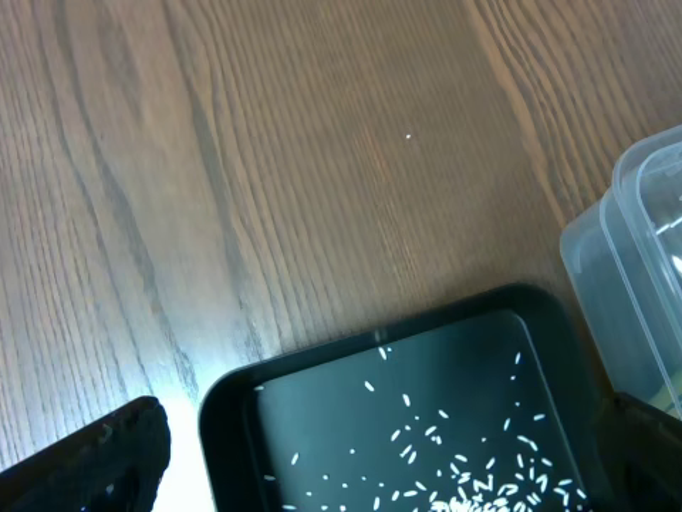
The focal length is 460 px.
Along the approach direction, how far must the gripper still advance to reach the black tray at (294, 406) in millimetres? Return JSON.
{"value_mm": 124}

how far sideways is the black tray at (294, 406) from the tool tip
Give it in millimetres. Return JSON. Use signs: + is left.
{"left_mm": 46}

